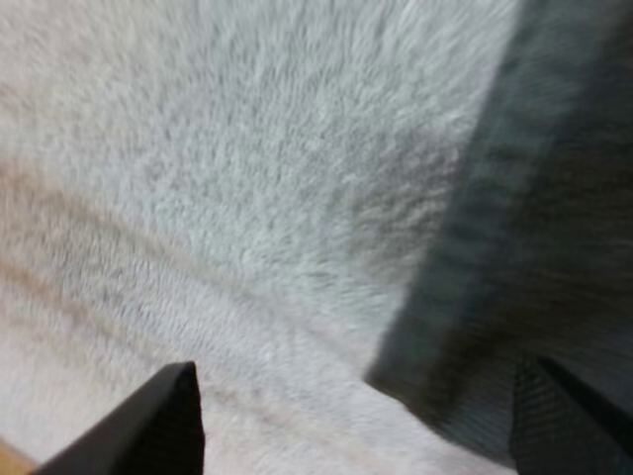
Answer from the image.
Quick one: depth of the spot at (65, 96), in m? The spot at (65, 96) sits about 0.220 m away.
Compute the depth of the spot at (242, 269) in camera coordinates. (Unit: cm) I'd say 20.5 cm.
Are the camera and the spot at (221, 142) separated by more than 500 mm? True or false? False.
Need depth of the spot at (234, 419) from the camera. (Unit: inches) The depth is 8.9 in.
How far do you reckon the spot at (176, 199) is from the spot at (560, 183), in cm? My estimate is 12.4 cm.
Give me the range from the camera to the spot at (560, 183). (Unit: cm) Depth: 15.2 cm.
